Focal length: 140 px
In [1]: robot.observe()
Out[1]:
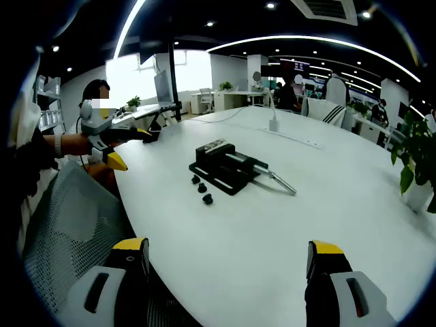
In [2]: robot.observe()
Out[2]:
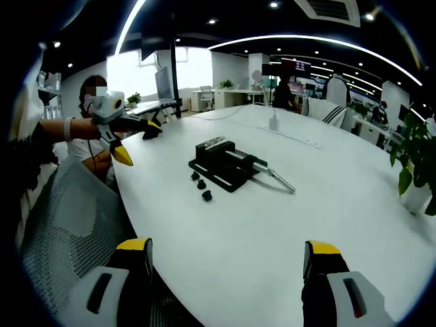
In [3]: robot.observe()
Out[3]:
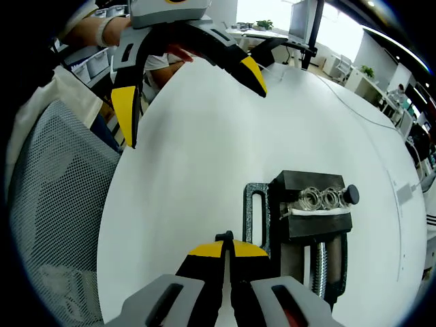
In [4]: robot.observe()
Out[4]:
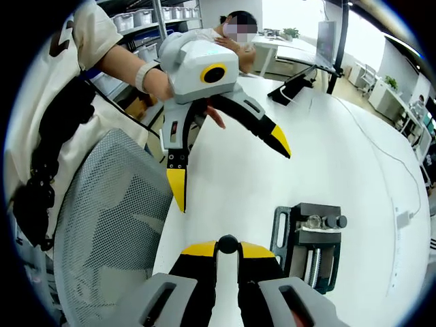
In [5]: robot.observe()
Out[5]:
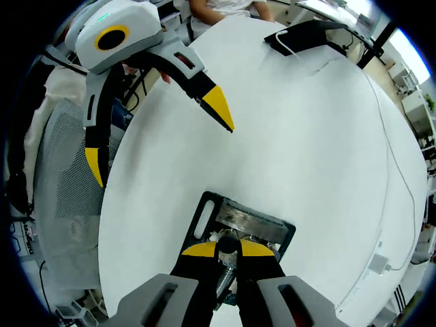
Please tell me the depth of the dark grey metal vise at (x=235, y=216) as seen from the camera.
Around 6 inches.

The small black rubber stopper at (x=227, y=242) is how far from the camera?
Around 5 inches.

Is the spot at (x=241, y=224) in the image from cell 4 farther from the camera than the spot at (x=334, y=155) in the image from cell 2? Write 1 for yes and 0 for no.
0

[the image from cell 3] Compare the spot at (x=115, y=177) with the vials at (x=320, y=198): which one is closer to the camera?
The vials at (x=320, y=198).

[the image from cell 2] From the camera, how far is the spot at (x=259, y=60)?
Around 160 inches.

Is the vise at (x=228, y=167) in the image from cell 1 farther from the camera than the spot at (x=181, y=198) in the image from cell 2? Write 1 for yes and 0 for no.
1

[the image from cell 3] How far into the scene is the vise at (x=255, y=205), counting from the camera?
Around 6 inches.

